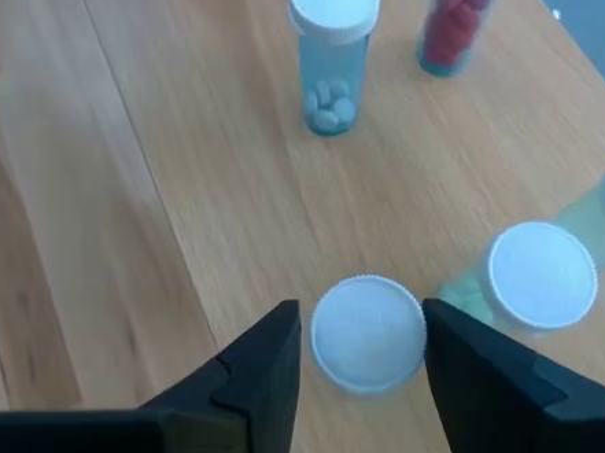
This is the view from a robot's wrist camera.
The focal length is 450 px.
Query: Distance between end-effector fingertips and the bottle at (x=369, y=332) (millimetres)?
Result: 15
